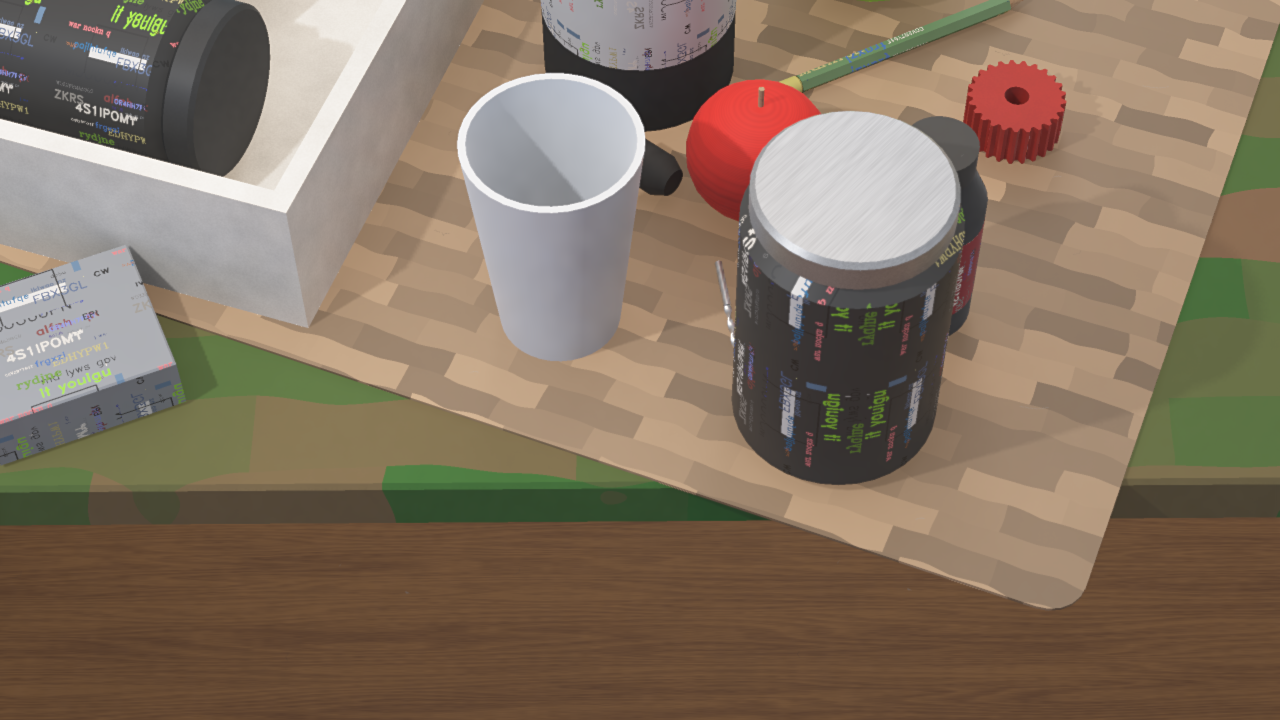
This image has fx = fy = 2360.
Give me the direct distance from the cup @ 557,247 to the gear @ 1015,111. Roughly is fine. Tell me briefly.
About 25 cm, straight-line.

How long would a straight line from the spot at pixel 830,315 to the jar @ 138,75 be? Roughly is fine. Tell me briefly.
That's roughly 32 cm.

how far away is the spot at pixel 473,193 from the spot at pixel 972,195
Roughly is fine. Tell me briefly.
Estimated: 20 cm.

